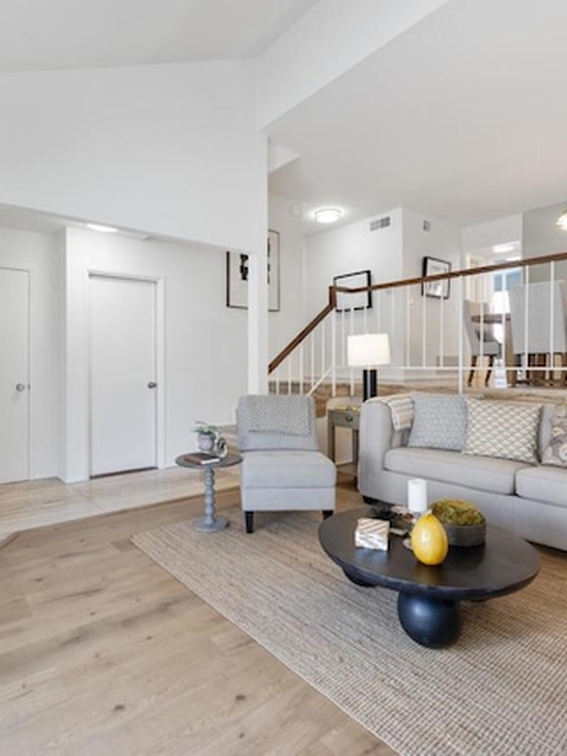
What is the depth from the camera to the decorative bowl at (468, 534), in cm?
201.2
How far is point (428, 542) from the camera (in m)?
1.834
